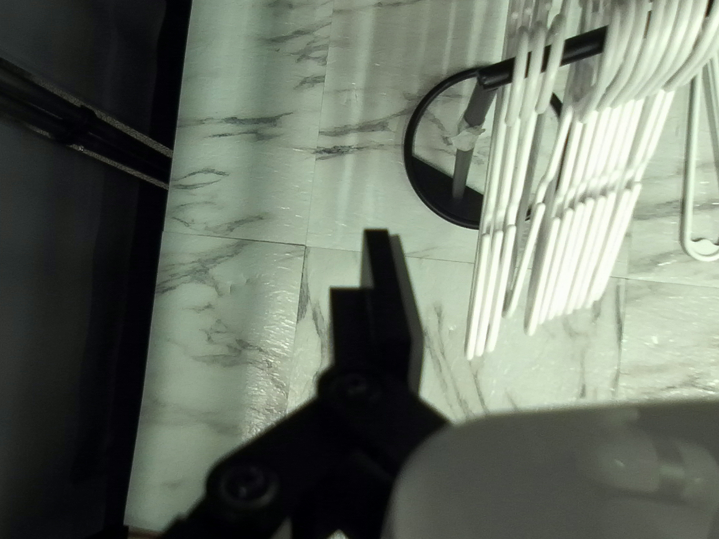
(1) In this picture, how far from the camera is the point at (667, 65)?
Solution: Close to 13.0in.
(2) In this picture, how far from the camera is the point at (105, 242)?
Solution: Close to 31.9in.
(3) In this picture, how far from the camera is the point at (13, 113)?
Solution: Close to 24.3in.
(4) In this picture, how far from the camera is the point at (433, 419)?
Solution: Close to 3.9in.
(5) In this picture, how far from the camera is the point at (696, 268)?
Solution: Close to 25.5in.
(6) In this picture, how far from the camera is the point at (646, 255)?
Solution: Close to 25.7in.
